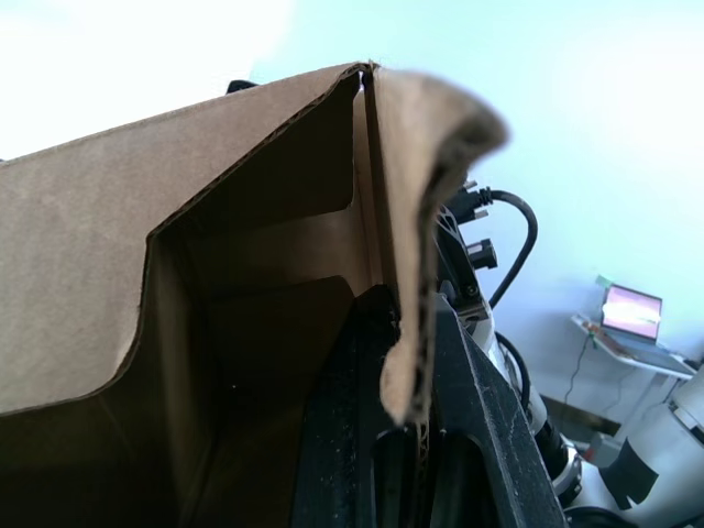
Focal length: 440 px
Measured from the camera, the spot at <653, 480> is 12.1 inches away.
Measured from the camera, the spot at <124, 207> is 2.5 inches away.
Measured from the camera, the spot at <372, 322> is 3.1 inches away.
